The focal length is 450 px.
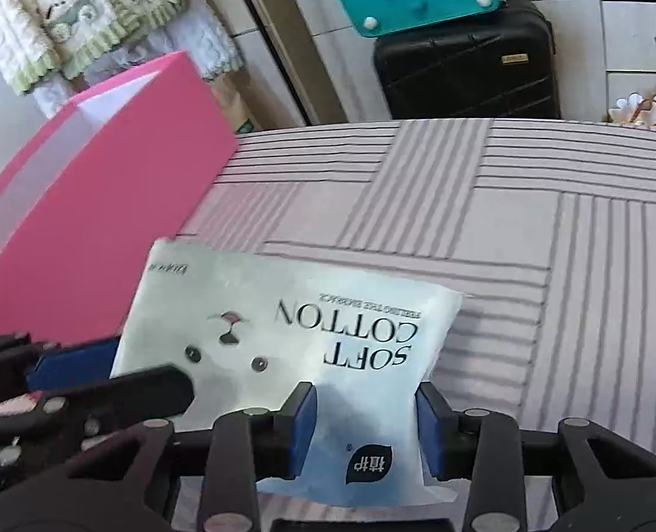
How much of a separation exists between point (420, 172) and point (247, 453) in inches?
9.71

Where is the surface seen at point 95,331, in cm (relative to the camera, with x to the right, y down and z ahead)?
(-16.3, 4.3, 28.7)

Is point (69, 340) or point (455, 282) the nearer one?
point (455, 282)

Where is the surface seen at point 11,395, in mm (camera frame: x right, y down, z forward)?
(-135, 52, 153)

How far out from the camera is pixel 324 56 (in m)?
1.083

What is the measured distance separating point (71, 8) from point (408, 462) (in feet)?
3.693

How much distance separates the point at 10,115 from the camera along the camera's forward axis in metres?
1.242

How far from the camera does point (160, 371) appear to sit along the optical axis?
0.464 feet

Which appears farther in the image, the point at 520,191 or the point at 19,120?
the point at 19,120

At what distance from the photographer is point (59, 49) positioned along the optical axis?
826mm

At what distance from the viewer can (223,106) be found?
1.215 m

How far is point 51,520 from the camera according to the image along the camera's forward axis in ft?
0.163

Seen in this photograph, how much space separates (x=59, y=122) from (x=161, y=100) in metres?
0.202

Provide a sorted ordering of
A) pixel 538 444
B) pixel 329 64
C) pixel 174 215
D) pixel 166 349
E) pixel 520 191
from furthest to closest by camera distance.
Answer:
1. pixel 329 64
2. pixel 174 215
3. pixel 520 191
4. pixel 166 349
5. pixel 538 444

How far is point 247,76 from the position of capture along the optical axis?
1326mm

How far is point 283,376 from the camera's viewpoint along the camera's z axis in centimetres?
16.6

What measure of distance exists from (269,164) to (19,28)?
2.794 feet

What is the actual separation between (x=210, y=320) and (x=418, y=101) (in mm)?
799

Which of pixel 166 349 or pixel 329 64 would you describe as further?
pixel 329 64

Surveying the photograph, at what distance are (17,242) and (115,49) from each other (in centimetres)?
93.3

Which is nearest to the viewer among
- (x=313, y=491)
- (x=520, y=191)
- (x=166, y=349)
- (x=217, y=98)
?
(x=313, y=491)

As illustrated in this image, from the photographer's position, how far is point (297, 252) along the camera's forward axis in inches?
11.12

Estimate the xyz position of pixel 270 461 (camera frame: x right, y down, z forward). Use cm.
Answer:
(-1.3, 4.3, 9.4)
